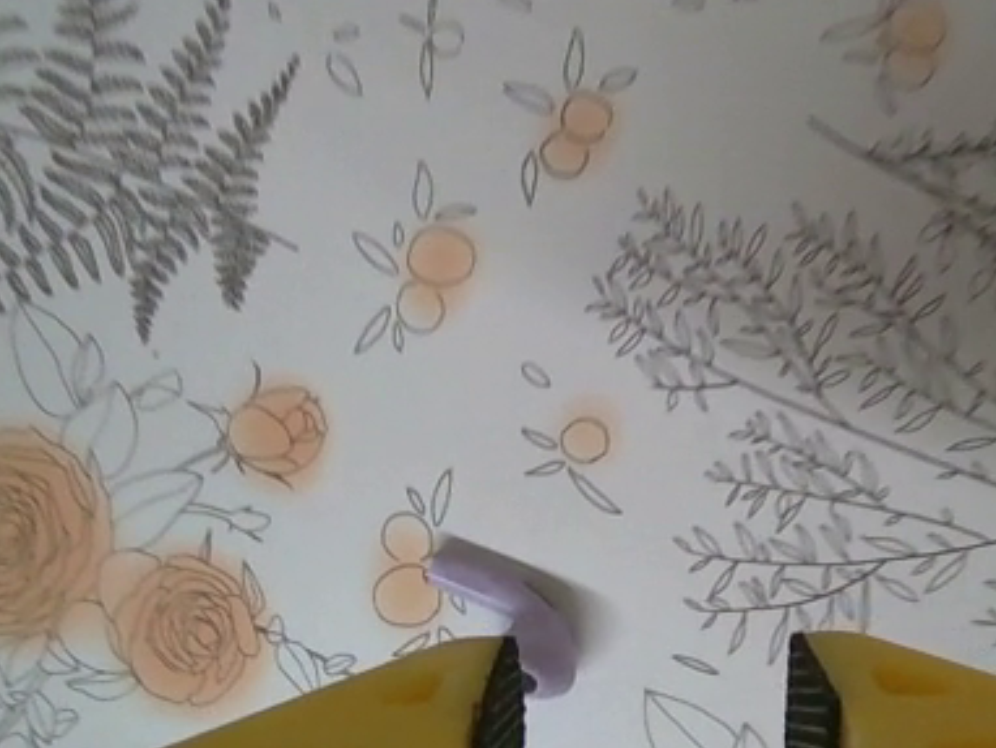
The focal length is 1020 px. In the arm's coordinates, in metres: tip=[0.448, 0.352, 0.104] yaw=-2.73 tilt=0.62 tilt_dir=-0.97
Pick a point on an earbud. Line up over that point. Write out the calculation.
Earbud: pixel (507, 608)
Spot straight below the gripper: (717, 579)
Error right in the picture ≈ -0.037 m
Error up in the picture ≈ -0.005 m
Picture right, in the arm's axes = (cos(yaw), sin(yaw)) = (cos(-2.73), sin(-2.73)) = (-0.916, -0.400)
Picture up, in the arm's axes = (-sin(yaw), cos(yaw)) = (0.400, -0.916)
Move = error right · picture right + error up · picture up = -0.037 · (-0.916, -0.400) + (-0.005) · (0.400, -0.916) = (0.032, 0.019) m
Goal = tip + move = (0.448, 0.352) + (0.032, 0.019) = (0.480, 0.371) m
Length of the move = √(0.032² + 0.019²) = 0.037 m
Lined up before moving (within 0.02 m)? 0.037 ≥ 0.02, so no
